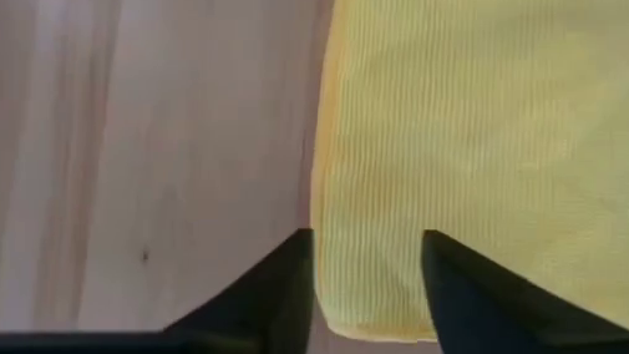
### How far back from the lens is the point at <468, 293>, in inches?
3.0 inches

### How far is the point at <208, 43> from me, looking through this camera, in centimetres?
17.5 centimetres

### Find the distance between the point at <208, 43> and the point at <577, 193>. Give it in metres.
0.154 metres

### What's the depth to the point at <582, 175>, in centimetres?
13.1 centimetres

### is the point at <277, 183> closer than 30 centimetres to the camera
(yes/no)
yes

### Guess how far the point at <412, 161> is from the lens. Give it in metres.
0.144 metres

